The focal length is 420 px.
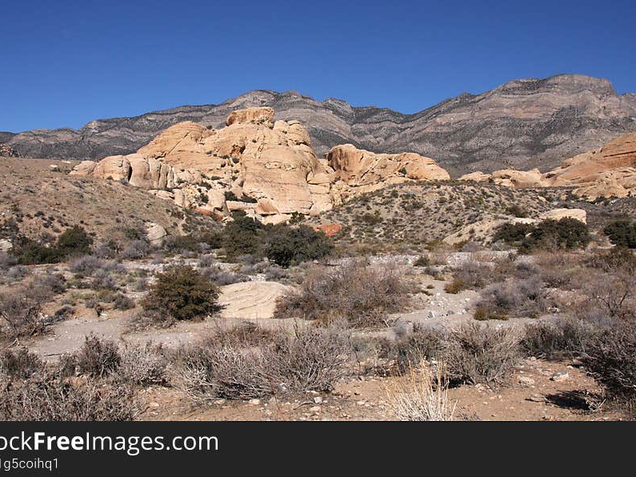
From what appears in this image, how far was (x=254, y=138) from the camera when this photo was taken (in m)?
48.9

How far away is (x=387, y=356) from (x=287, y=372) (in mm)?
2434

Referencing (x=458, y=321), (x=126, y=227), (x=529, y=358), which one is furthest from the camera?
(x=126, y=227)

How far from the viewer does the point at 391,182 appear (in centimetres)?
4573

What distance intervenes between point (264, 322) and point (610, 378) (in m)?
7.81

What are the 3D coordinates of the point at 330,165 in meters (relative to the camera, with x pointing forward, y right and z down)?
(55.38, 1.70, -9.76)

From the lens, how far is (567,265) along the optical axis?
620 inches

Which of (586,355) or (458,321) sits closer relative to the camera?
(586,355)

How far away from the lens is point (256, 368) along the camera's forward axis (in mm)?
5059

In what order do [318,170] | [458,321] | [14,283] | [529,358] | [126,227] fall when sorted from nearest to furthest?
1. [529,358]
2. [458,321]
3. [14,283]
4. [126,227]
5. [318,170]

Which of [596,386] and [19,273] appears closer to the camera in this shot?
[596,386]

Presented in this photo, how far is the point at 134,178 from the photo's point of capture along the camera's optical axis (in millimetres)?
38137

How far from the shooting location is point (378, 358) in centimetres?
706

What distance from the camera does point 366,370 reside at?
6320 mm

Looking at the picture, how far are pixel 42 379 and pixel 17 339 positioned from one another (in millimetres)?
6275

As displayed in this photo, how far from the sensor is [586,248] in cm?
2138

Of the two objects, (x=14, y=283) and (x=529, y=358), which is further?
(x=14, y=283)

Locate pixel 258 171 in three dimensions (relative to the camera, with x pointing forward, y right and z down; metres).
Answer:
(45.28, -6.46, -7.29)

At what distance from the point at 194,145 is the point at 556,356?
46926 mm

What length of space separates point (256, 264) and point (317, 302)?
30.6 ft

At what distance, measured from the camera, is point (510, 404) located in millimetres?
4636

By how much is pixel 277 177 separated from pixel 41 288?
3320 centimetres

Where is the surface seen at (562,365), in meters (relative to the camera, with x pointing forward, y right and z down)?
(6.32, 3.70, 1.92)
